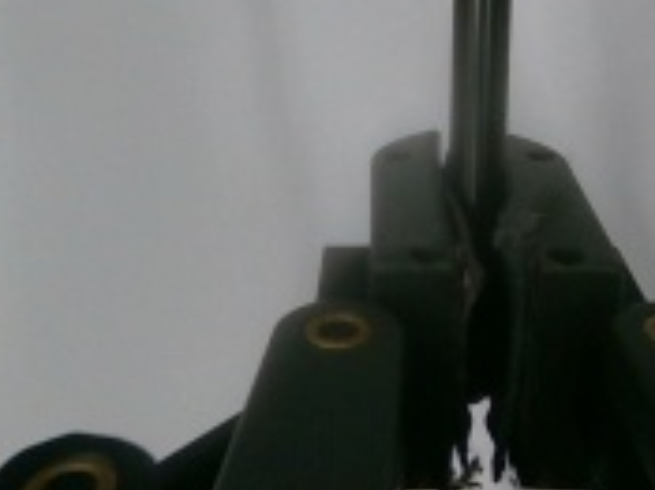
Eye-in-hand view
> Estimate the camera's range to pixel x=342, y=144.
16.9cm.
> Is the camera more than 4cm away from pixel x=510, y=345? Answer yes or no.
Yes.
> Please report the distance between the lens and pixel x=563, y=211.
8.9cm.
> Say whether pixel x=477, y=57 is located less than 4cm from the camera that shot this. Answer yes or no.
No.
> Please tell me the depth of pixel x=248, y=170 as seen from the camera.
17.1cm.
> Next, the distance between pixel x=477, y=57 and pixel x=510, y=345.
3.3cm.
